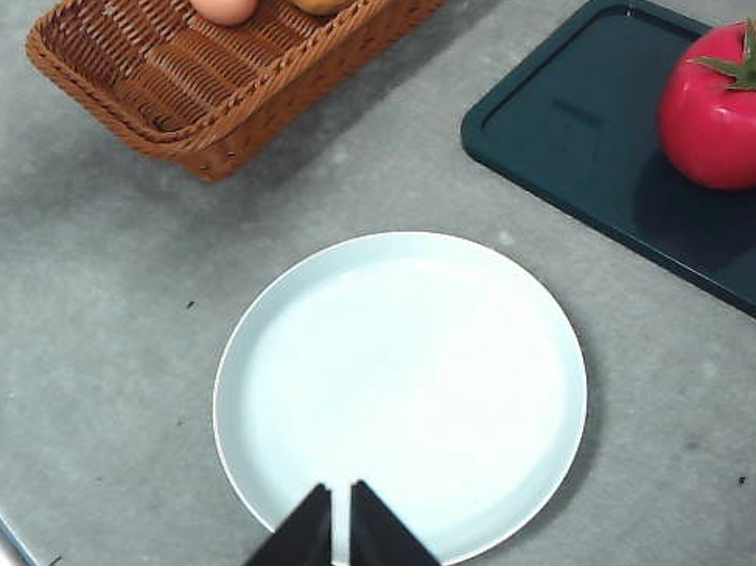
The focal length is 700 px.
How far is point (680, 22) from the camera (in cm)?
44.5
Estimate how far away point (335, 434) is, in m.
0.358
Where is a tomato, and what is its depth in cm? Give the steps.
Location: (741, 101)
Edge pixels: (740, 24), (740, 187)
Size in pixels = 187 - 24 = 163 px
True size ≈ 8.0 cm
Depth = focal length × true size / size in pixels = 700 × 8.0 / 163 = 34.4 cm
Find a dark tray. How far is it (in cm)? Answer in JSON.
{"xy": [568, 125], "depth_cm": 42.7}
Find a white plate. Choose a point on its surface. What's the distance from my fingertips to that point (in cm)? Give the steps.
Where the fingertips would meet: pixel (343, 505), depth ≈ 12.3 cm
White plate: pixel (406, 363), depth ≈ 37.0 cm
Forward = object depth - fingertip depth = 37.0 - 12.3 = 24.7 cm
Right of the fingertips ≈ 3.6 cm
Down from the fingertips ≈ -1.6 cm
Straight-line distance = √(forward² + right² + down²) = √(24.7² + 3.6² + (-1.6)²) = 25.0 cm
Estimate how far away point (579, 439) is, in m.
0.323
